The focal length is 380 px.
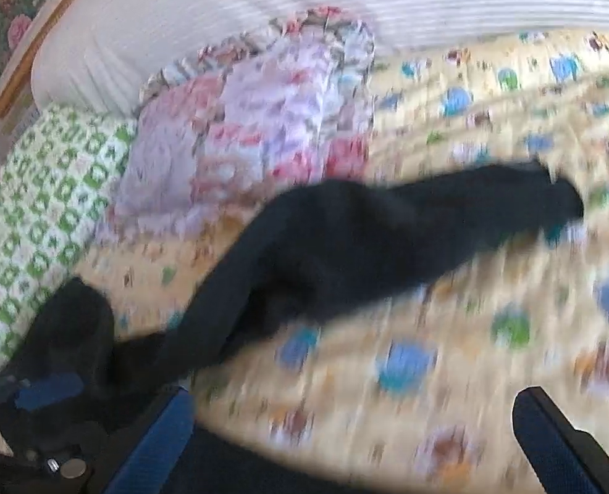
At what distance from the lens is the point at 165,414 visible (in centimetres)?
8.9

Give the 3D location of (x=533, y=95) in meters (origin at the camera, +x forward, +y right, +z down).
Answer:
(0.324, 0.232, -0.165)

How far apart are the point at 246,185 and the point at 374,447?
0.30 meters

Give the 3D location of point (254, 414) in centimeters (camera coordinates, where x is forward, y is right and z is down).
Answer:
(22.4, -3.4, 10.5)

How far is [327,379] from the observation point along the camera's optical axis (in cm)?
21.8

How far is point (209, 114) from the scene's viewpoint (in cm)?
45.8

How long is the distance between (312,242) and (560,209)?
165 millimetres

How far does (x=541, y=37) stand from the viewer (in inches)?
12.90

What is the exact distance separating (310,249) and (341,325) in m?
0.06

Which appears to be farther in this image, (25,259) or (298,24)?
(25,259)

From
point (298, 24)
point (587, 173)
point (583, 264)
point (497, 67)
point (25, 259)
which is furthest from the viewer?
point (25, 259)

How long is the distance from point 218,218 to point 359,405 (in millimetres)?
296

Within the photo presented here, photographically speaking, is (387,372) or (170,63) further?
(170,63)

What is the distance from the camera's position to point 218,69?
529 millimetres

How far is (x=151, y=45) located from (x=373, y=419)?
0.63 metres

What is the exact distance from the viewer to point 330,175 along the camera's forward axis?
0.38 metres

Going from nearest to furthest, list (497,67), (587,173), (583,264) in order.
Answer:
1. (583,264)
2. (587,173)
3. (497,67)

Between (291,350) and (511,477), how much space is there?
0.16 meters

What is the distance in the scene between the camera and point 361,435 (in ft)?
0.59

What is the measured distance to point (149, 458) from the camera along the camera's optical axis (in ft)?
0.25

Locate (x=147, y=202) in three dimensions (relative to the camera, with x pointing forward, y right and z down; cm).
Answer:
(50.5, -22.1, -6.5)

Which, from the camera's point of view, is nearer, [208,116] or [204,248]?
[204,248]

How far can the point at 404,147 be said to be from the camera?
364mm
